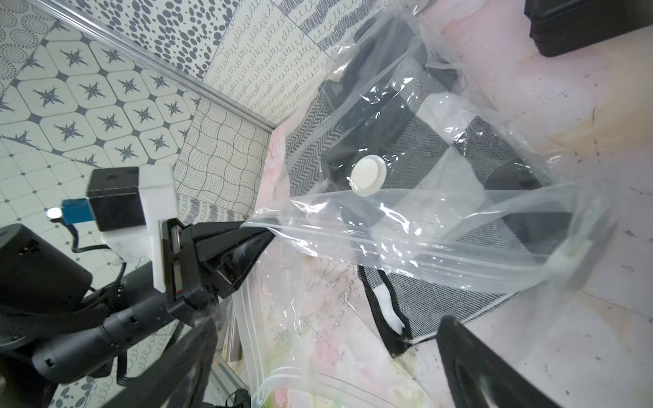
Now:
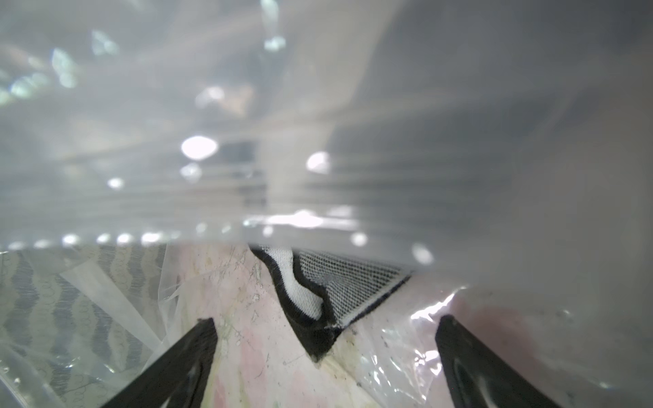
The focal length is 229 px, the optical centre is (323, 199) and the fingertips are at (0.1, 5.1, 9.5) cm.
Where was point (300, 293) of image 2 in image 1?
[392, 318]
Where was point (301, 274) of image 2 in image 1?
[398, 308]
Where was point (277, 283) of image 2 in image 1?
[375, 308]
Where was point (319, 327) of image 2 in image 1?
[400, 339]
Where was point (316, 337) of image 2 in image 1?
[398, 344]
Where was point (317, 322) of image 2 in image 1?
[400, 336]
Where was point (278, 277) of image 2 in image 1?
[377, 306]
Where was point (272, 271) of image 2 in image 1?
[373, 302]
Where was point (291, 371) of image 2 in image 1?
[362, 365]
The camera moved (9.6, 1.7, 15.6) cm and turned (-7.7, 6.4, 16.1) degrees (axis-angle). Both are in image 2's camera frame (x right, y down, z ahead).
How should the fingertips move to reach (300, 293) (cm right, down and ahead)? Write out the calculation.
In image 1: (392, 318)
Lens distortion: small
With the camera's turn undone = (392, 318) rotated by (7.7, -6.4, -16.1) degrees = (386, 261)
Disparity in x = 386 − 300 = 86 px
Pixels from centre = 386 − 323 = 63 px
Depth = (focal length × move right − pixels from centre × move ahead) ÷ disparity = (229 × 9.6 − 63 × 15.6) ÷ 86 = (2198.4 − 982.8) ÷ 86 = 1215.6 ÷ 86 = 14.1 cm
Right of the camera ≈ -1.4 cm
Down from the camera ≈ 5.4 cm
From the fingertips = (right, down, depth) − fingertips = (-1.4, 5.4, 14.1) − (0.1, 5.1, 9.5) = (-1.5, 0.3, 4.6) cm
Would closing now pinch that exact spot? no
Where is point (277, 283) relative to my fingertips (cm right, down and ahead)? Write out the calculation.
In image 1: (375, 308)
Lens distortion: small
With the camera's turn undone = (375, 308) rotated by (7.7, -6.4, -16.1) degrees = (369, 257)
Disparity in x = 369 − 277 = 92 px
Pixels from centre = 369 − 323 = 46 px
Depth = (focal length × move right − pixels from centre × move ahead) ÷ disparity = (229 × 9.6 − 46 × 15.6) ÷ 92 = (2198.4 − 717.6) ÷ 92 = 1480.8 ÷ 92 = 16.1 cm
Right of the camera ≈ -3.3 cm
Down from the camera ≈ 5.5 cm
From the fingertips = (right, down, depth) − fingertips = (-3.3, 5.5, 16.1) − (0.1, 5.1, 9.5) = (-3.4, 0.4, 6.6) cm
Would closing now pinch that exact spot? no
